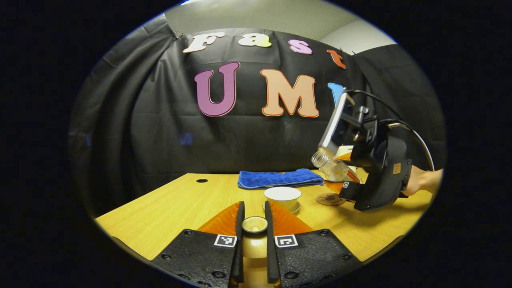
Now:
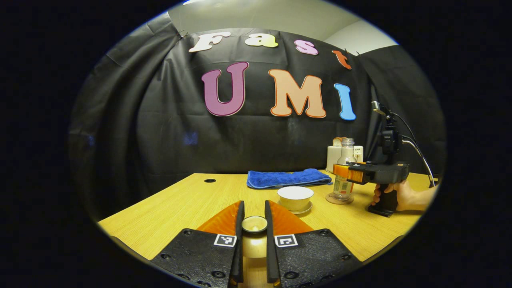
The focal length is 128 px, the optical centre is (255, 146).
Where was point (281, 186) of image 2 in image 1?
[270, 186]
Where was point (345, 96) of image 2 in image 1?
[339, 95]
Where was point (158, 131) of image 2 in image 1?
[151, 132]
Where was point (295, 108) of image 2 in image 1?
[286, 108]
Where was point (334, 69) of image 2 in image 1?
[328, 68]
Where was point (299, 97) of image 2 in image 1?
[291, 96]
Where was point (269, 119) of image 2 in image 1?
[261, 119]
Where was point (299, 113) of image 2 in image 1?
[291, 112]
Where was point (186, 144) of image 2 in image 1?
[179, 145]
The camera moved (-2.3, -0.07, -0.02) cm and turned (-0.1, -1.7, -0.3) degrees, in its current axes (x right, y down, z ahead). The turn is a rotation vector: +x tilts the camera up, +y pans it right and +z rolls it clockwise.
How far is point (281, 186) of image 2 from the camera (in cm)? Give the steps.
In image 1: (270, 186)
Lens distortion: too large to triangulate
Depth by eye ~ 44.1 cm
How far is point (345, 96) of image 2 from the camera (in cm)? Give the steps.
In image 1: (339, 95)
Lens distortion: too large to triangulate
Depth by eye ~ 64.1 cm
